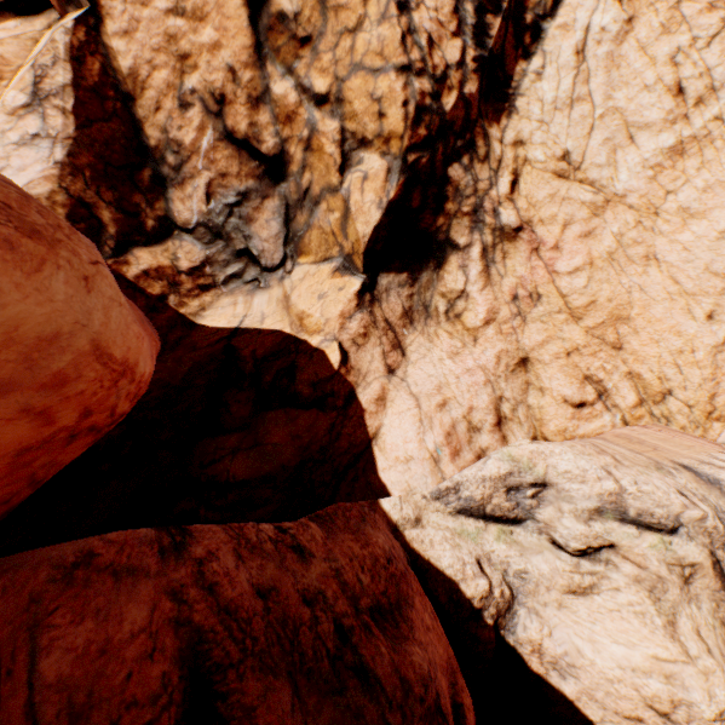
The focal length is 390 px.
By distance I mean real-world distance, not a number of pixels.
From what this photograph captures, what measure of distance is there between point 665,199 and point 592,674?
14.2 m

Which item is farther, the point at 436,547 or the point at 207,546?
the point at 436,547

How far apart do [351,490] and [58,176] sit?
40.1 ft

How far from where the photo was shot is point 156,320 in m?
12.1

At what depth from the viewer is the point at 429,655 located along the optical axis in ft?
18.2

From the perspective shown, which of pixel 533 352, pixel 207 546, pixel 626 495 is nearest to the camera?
pixel 207 546

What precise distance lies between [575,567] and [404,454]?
4313 mm

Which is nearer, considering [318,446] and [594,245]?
[318,446]

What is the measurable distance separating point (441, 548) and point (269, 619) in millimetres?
4312

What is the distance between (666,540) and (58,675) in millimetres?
9652

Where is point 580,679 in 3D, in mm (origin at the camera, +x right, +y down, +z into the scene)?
(4220, 6136, 7518)

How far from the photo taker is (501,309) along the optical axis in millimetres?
12538

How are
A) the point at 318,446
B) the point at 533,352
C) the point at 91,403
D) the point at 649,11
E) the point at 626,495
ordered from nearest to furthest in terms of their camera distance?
1. the point at 91,403
2. the point at 626,495
3. the point at 318,446
4. the point at 533,352
5. the point at 649,11

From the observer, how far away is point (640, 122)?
13324 millimetres

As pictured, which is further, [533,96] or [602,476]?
[533,96]

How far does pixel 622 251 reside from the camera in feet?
42.6

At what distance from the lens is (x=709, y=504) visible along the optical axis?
776 cm

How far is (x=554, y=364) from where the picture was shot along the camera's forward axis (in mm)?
12153

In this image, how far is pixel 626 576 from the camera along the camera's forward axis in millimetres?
7721

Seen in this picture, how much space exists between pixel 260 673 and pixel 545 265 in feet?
42.3

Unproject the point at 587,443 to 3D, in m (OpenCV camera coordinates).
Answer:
(5.31, 1.91, 9.13)

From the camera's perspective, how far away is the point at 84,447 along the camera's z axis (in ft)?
19.1

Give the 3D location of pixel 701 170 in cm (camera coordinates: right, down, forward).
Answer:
(1161, -659, 1321)
